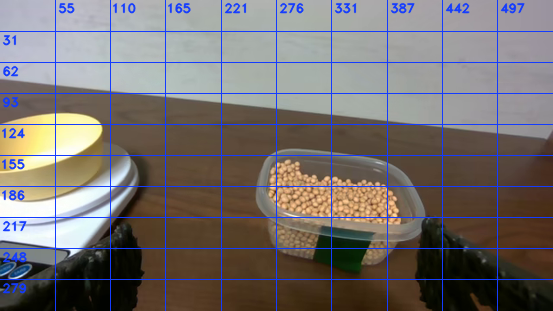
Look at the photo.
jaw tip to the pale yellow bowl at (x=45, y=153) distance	37 centimetres
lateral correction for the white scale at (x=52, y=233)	Left
